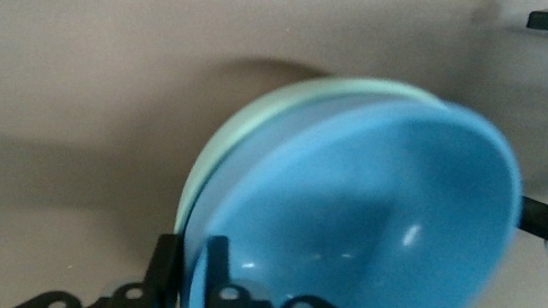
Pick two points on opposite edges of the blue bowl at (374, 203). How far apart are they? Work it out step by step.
True span ≈ 12.7 cm
Opposite edges: (185, 232), (519, 214)
Span in the image = √((519 − 185)² + (232 − 214)²) = 334 px
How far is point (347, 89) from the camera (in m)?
0.178
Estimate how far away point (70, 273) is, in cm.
22.9
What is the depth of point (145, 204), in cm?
21.9
